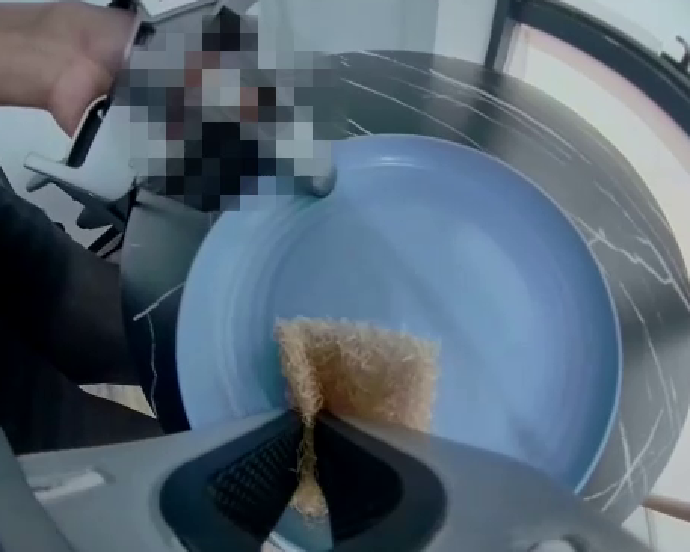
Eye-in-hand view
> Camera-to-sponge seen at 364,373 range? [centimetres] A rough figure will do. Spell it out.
ten centimetres
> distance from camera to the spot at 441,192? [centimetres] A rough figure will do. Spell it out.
seventeen centimetres
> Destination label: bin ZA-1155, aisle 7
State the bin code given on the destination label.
ZA-1155
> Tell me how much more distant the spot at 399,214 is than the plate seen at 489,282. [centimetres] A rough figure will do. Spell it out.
two centimetres
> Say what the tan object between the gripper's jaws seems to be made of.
Coarse, shaggy fibres
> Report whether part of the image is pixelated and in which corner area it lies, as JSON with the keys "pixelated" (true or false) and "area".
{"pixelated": true, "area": "upper left"}
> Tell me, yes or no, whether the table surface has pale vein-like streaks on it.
Yes, it does.
